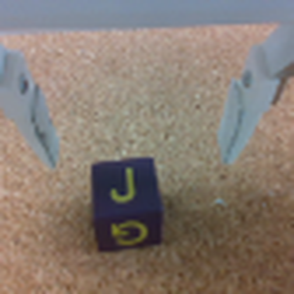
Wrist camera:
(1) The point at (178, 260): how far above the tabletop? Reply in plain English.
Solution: It's 0.0 in up.
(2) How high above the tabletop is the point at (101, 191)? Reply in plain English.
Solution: Its height is 1.3 in.
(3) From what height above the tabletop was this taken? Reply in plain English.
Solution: The camera is at 7.3 in.
